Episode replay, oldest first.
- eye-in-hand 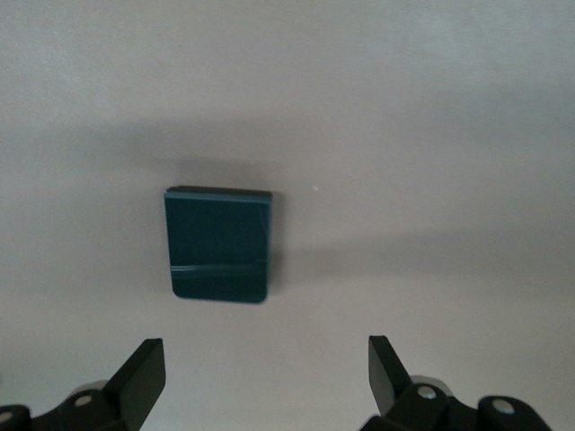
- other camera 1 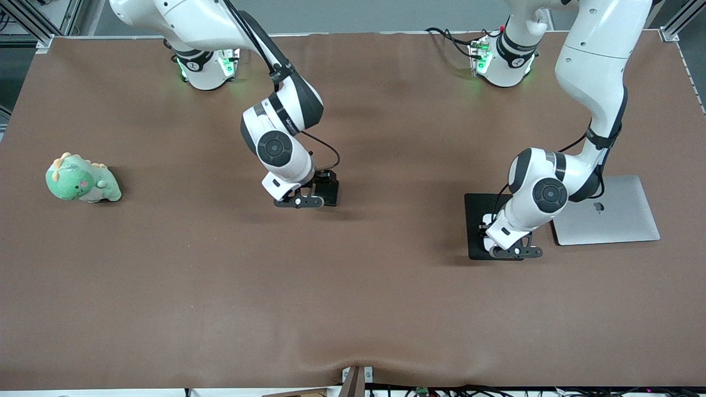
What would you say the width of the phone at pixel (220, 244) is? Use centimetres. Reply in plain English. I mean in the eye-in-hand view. Measured across, the phone at pixel (220, 244) comes to 7.0 centimeters.
